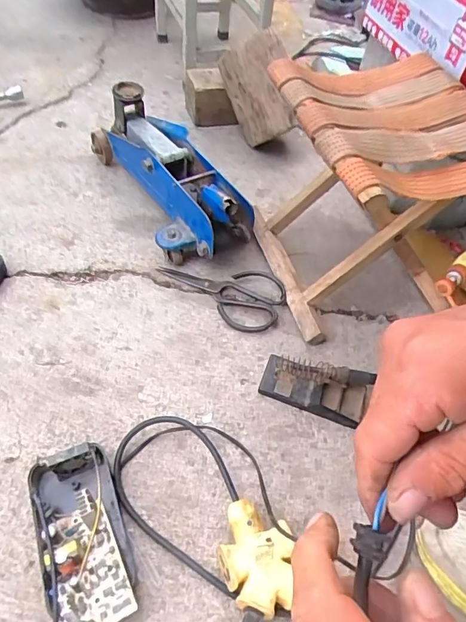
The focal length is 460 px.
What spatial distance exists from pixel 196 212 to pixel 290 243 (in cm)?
19.5

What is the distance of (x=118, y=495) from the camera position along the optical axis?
54.2 centimetres

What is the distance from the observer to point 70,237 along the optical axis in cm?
79.7

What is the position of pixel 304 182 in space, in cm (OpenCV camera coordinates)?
(15.0, -26.9, 94.9)

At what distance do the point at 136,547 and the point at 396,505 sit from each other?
0.42 m

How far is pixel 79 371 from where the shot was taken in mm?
647

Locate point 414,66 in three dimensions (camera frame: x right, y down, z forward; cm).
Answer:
(28.0, -37.7, 70.3)

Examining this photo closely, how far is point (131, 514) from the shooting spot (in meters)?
0.54

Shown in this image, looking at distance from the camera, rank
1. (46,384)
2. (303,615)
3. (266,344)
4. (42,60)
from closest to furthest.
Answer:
1. (303,615)
2. (46,384)
3. (266,344)
4. (42,60)

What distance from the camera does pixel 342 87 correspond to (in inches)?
27.00

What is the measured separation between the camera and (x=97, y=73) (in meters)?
1.11

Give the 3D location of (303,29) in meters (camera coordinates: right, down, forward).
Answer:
(0.221, -0.887, 1.434)

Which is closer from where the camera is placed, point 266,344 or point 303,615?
point 303,615

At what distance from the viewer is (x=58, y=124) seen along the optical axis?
0.98 m

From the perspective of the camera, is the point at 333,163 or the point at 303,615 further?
the point at 333,163

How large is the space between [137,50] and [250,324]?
867mm

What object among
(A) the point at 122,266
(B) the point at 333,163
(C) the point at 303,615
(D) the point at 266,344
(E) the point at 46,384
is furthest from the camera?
(A) the point at 122,266

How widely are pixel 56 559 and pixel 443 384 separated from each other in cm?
45.1

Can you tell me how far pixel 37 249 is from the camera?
0.77 m

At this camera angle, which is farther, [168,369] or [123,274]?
[123,274]

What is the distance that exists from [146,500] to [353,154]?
1.577 feet

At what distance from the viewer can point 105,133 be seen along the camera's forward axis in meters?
0.86

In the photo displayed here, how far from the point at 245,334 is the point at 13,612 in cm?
43.9
